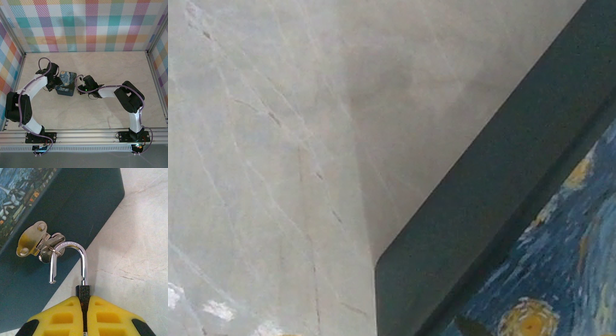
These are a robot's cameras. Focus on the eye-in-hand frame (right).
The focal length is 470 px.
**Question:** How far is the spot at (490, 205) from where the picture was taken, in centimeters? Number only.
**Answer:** 10.7

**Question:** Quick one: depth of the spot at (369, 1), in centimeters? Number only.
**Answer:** 15.8

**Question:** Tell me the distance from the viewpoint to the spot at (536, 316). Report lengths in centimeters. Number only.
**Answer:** 9.5

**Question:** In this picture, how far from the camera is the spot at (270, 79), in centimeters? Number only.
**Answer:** 16.1

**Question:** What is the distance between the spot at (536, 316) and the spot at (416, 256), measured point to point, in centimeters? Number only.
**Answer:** 4.2

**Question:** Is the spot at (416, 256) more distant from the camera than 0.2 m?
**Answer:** no

